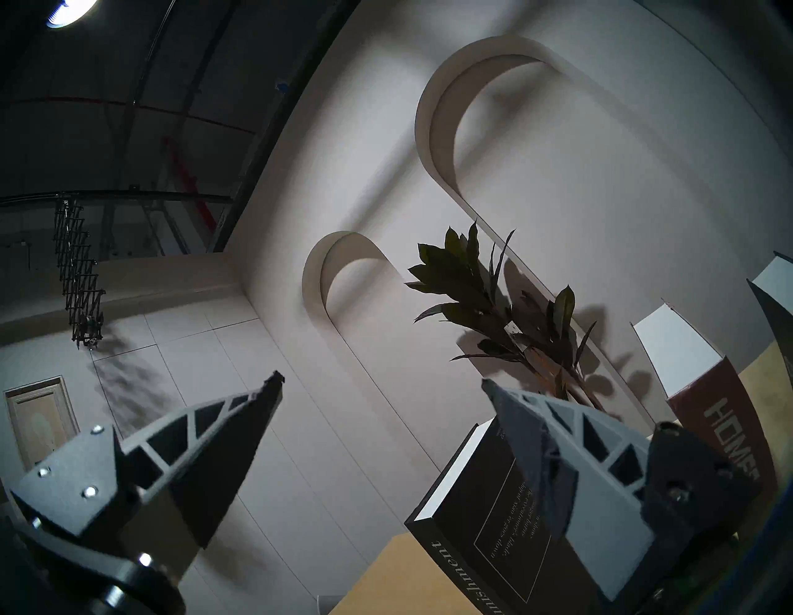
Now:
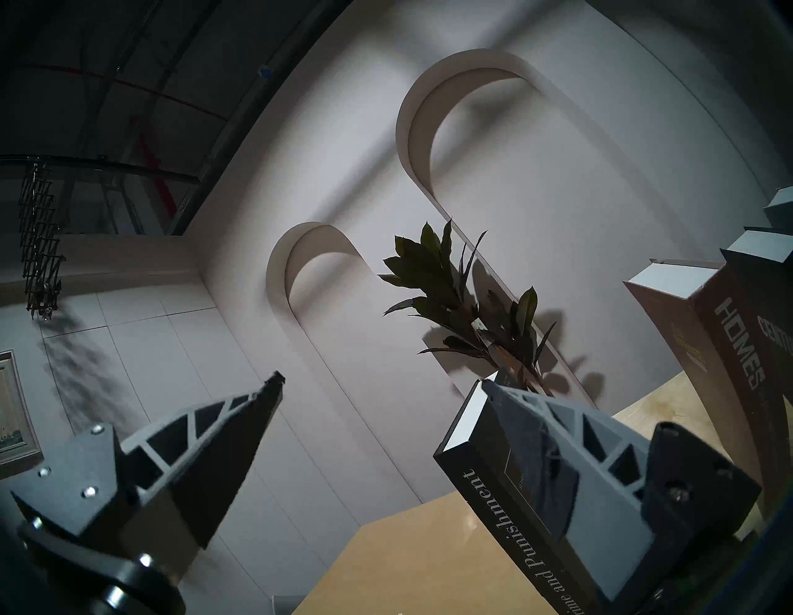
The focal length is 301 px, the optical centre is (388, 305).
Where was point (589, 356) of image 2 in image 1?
[634, 353]
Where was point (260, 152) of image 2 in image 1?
[286, 167]
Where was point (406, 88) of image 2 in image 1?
[421, 87]
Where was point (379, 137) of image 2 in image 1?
[399, 140]
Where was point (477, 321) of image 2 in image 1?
[511, 325]
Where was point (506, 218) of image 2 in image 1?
[538, 211]
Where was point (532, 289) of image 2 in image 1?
[568, 288]
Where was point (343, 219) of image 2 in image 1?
[371, 226]
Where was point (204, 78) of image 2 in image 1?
[228, 95]
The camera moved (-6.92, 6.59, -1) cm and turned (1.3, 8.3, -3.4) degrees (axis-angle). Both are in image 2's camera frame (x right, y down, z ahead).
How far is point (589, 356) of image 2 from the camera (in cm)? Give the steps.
Same point in image 1: (634, 353)
Lens distortion: too large to triangulate
Estimated depth ≈ 145.2 cm
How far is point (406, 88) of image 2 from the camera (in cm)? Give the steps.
Same point in image 1: (421, 87)
Lens distortion: too large to triangulate
Estimated depth ≈ 149.2 cm
